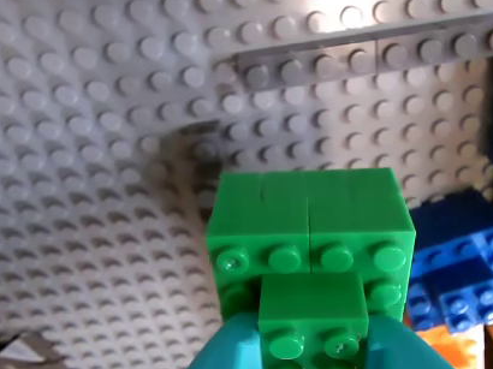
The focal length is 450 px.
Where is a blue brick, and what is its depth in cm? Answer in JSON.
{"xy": [462, 277], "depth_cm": 11.8}
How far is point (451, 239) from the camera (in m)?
0.120
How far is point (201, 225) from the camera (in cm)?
13.5
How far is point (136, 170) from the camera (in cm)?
12.2
